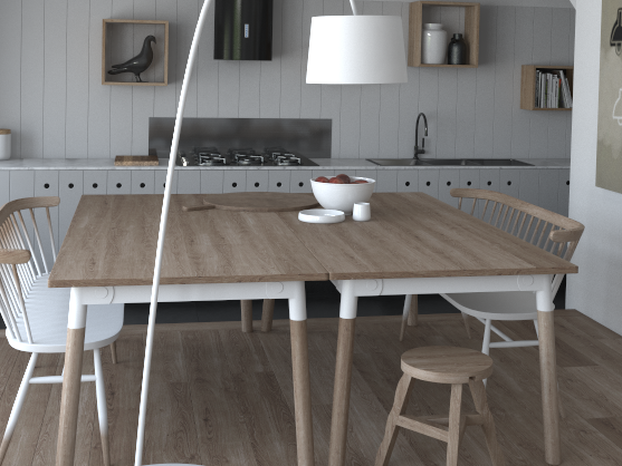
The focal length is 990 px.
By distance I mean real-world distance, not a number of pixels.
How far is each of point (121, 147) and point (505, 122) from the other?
293 cm

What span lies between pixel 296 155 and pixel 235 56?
3.21ft

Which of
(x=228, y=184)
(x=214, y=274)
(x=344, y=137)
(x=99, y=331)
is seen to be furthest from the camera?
(x=344, y=137)

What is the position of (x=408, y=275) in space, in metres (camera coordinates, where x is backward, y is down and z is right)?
(-3.52, 0.15, 0.35)

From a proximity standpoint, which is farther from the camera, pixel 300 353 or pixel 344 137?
pixel 344 137

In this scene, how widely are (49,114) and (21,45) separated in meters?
0.52

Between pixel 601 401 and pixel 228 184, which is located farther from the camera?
pixel 228 184

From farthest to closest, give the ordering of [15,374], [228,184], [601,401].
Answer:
1. [228,184]
2. [15,374]
3. [601,401]

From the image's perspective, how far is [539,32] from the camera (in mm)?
7533

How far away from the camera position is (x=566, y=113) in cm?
769

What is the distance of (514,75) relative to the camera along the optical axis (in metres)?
7.56

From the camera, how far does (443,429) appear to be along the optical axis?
3.49 meters

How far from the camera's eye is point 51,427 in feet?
13.5

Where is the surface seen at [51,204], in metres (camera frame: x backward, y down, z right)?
(-4.78, -0.14, -1.23)

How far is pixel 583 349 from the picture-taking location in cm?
523

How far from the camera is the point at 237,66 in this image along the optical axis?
718cm

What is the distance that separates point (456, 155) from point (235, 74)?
1.82 meters

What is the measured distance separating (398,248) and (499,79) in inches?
157

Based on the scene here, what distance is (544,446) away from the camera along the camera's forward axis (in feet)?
12.9

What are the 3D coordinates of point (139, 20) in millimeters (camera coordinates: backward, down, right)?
(-6719, -1459, -1187)

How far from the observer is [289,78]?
23.8ft

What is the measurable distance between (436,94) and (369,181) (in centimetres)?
286

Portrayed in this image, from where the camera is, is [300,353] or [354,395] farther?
[354,395]
